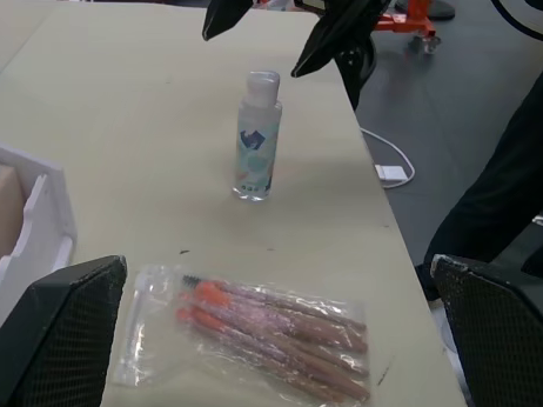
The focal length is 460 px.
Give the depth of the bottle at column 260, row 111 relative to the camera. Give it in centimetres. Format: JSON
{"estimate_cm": 32.1}
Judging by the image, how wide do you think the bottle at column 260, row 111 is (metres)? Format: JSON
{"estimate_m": 0.028}
